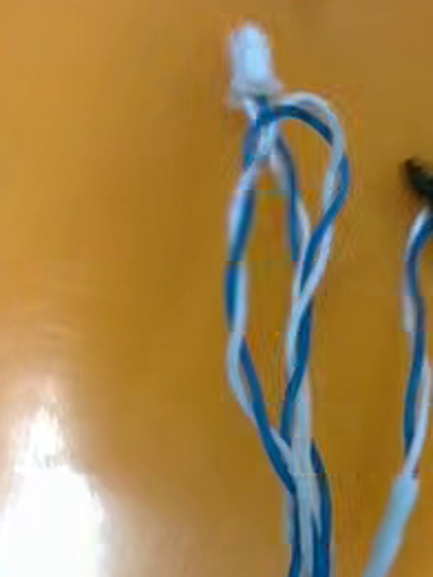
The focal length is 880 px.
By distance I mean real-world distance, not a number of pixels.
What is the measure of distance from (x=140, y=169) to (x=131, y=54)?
0.54 inches

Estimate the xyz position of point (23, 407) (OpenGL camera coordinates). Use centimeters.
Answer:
(-2.7, -1.7, -12.6)

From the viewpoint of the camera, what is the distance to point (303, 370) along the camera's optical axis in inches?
4.75

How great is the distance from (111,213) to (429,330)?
45mm

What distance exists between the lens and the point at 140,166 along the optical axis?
116mm

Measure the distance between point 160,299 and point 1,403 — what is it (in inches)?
1.09

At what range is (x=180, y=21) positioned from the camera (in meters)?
0.11

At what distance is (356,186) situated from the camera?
4.49 inches

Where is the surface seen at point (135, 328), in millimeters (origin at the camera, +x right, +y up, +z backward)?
(-11, -6, -121)

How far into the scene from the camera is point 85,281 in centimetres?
12.0

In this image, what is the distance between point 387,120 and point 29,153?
4.6 cm

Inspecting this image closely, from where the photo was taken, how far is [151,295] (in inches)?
4.72

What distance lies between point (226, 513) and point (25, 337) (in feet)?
0.13

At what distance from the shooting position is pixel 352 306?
0.12 meters

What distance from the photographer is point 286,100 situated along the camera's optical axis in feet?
0.37

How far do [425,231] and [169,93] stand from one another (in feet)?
0.12

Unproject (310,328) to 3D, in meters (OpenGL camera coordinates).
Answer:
(0.013, -0.006, -0.119)

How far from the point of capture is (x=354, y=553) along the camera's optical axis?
0.13 meters
